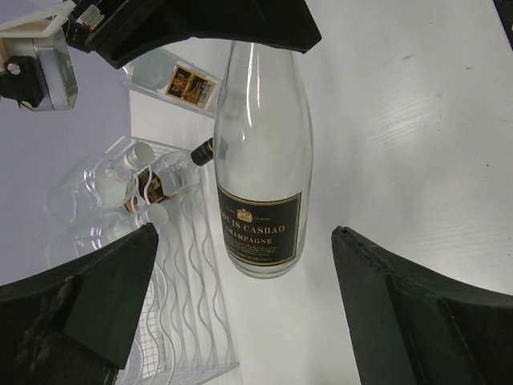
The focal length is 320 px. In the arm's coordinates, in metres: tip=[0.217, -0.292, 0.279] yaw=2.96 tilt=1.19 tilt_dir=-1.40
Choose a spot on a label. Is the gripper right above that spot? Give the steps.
Label: at (259, 228)
Going straight down, the gripper lands at: (409, 246)
Gap right in the picture ≈ -0.050 m
Gap up in the picture ≈ 0.010 m
Picture right, in the arm's axes = (cos(yaw), sin(yaw)) = (cos(2.96), sin(2.96)) = (-0.984, 0.181)
Picture up, in the arm's axes = (-sin(yaw), cos(yaw)) = (-0.181, -0.984)
Move = gap right × picture right + gap up × picture up = -0.050 × (-0.984, 0.181) + 0.010 × (-0.181, -0.984) = (0.047, -0.019) m
Target = tip + move = (0.217, -0.292) + (0.047, -0.019) = (0.264, -0.311) m
Length of the move = √(0.047² + (-0.019)²) = 0.051 m
Lined up (within 0.02 m)? 0.051 ≥ 0.02, so no
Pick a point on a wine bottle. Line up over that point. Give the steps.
Wine bottle: at (175, 170)
Going straight down, the gripper lands at: (409, 246)
Gap right in the picture ≈ -0.355 m
Gap up in the picture ≈ 0.135 m
Picture right, in the arm's axes = (cos(yaw), sin(yaw)) = (cos(2.96), sin(2.96)) = (-0.984, 0.181)
Picture up, in the arm's axes = (-sin(yaw), cos(yaw)) = (-0.181, -0.984)
Move = gap right × picture right + gap up × picture up = -0.355 × (-0.984, 0.181) + 0.135 × (-0.181, -0.984) = (0.325, -0.197) m
Target = tip + move = (0.217, -0.292) + (0.325, -0.197) = (0.542, -0.489) m
Length of the move = √(0.325² + (-0.197)²) = 0.380 m
Lined up to begin with (within 0.02 m)? 0.380 ≥ 0.02, so no
